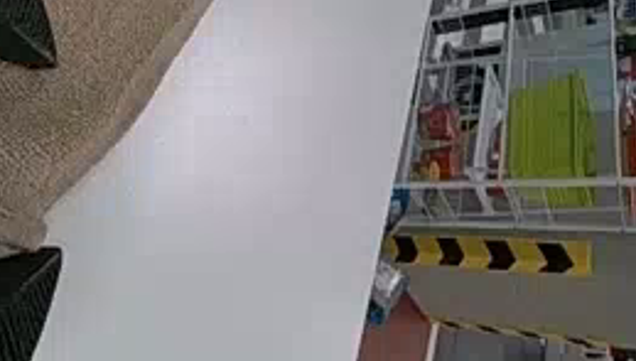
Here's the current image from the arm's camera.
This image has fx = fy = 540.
Question: From where the camera sits, does the surface at (190, 244) lie nearer than the surface at (104, 244)? Yes or no?
Answer: no

Question: From this vantage point, how far off is the surface at (3, 263) in cm? Use a full sentence.
Answer: The distance between the lens and the surface at (3, 263) is 16.0 centimetres.

Question: camera to the surface at (379, 99) distance pls
(Unit: cm) Use a full sentence.
Answer: From where the picture was taken, the surface at (379, 99) is about 43.5 centimetres away.

Question: Depth estimate for the surface at (580, 263), please. (Unit: cm) Use a full sentence.
Answer: Measured from the camera, the surface at (580, 263) is 203.5 centimetres away.

Question: Report the depth value at the surface at (345, 261). (Unit: cm) Use a full sentence.
Answer: The range from the camera to the surface at (345, 261) is 37.3 centimetres.

Question: What depth does the camera see the surface at (539, 320) at in cm? Use a full sentence.
Answer: Relative to the camera, the surface at (539, 320) sits at a depth of 254.9 centimetres.

Question: Measure the surface at (104, 244) to the surface at (3, 263), straight line. (Unit: cm) Use a full sentence.
Answer: The estimated distance from the surface at (3, 263) to the surface at (104, 244) is 4.3 centimetres.

Question: How far is it from the surface at (580, 263) over to the surface at (190, 244) in cm? Use a full sentence.
Answer: The estimated distance from the surface at (190, 244) to the surface at (580, 263) is 206.2 centimetres.

